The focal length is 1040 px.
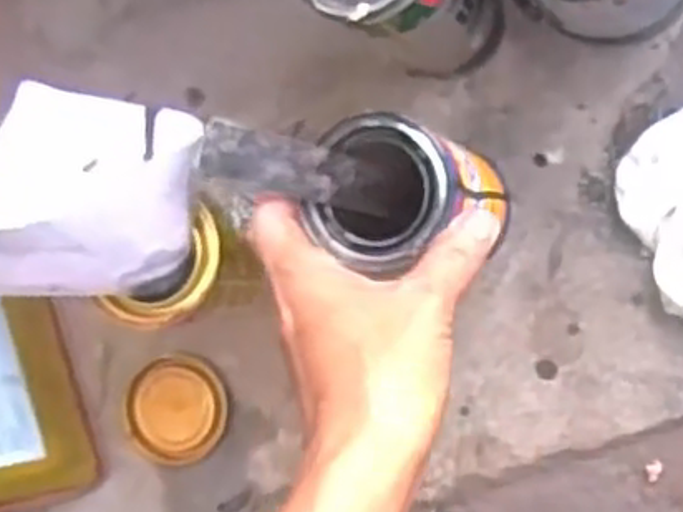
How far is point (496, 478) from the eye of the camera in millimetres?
606

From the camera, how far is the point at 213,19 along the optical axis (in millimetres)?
672

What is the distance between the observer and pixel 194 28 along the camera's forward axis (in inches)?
26.62

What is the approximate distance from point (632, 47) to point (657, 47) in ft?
0.047

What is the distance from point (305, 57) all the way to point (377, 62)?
4.4 centimetres

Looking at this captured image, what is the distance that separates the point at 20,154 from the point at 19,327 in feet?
0.496

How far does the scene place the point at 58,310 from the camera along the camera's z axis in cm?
69.2

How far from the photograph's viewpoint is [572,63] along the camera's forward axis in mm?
589

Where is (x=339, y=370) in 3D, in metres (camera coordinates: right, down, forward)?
(0.001, 0.044, 0.414)

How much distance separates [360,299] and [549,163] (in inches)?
7.97

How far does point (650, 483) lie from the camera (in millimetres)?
577

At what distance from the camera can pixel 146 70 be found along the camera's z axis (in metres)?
0.685

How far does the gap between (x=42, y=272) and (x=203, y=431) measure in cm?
19.0

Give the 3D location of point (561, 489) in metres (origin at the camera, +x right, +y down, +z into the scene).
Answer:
(0.127, 0.136, 0.594)

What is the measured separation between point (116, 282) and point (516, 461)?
24.1 cm

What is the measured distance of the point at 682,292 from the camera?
54.3cm

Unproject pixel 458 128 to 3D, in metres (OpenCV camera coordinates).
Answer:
(0.069, -0.075, 0.611)

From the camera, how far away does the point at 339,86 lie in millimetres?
644
